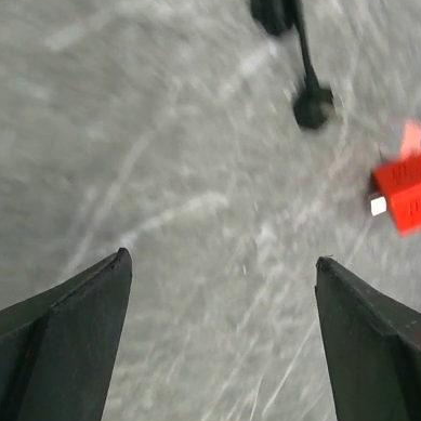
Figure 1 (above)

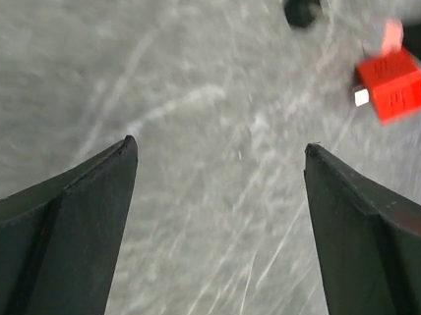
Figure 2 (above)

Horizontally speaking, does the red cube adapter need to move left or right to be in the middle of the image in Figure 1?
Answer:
Left.
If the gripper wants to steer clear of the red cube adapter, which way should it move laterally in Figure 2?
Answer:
Left.
